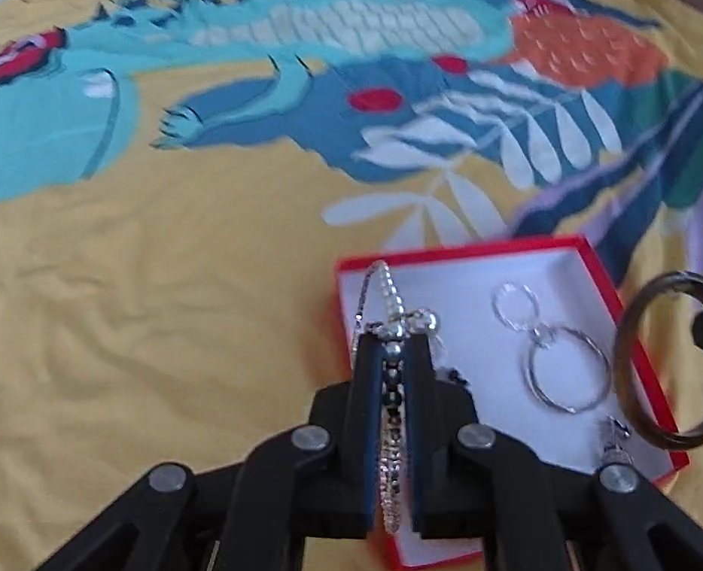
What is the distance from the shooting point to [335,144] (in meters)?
0.433

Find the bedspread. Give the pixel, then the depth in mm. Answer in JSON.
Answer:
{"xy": [99, 322], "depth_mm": 312}

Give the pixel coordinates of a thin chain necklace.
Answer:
[381,292]

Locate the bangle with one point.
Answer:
(626, 359)

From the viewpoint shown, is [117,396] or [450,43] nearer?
[117,396]

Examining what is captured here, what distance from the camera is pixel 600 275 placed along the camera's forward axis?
32.4cm

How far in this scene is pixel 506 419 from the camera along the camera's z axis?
288mm

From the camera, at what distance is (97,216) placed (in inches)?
14.41

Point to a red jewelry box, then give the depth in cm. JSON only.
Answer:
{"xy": [572, 305], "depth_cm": 34.1}

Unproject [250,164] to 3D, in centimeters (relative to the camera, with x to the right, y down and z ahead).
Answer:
(-9.5, -11.0, 41.2)

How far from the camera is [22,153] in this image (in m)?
0.412

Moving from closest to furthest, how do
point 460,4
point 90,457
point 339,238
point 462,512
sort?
point 462,512, point 90,457, point 339,238, point 460,4

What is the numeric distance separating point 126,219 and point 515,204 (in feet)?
1.148

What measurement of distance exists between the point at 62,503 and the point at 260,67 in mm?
503

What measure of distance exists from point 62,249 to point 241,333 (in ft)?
0.606

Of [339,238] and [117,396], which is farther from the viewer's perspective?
[339,238]

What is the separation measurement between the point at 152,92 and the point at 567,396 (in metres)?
0.531

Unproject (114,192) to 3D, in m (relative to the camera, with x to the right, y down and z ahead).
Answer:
(-0.223, -0.080, 0.384)

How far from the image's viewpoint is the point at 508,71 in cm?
54.8

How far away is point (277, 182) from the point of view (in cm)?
39.9

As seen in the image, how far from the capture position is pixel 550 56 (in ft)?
1.800
